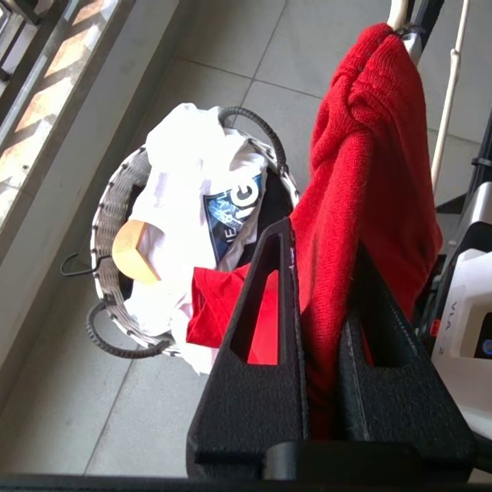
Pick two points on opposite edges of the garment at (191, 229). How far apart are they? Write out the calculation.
Real size ≈ 37.6 cm
Edge pixels: (170, 331), (218, 108)
Apparent size = sqrt((218 - 170)^2 + (331 - 108)^2) = 228 px
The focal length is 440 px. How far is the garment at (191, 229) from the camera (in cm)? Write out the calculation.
Distance = focal length * real size / apparent size = 440 * 37.6 / 228 = 72.6 cm
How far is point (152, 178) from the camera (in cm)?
74.5
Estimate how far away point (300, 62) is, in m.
1.17
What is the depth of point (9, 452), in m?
1.03
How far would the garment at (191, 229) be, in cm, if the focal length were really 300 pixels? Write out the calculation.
Distance = focal length * real size / apparent size = 300 * 37.6 / 228 = 49.5 cm
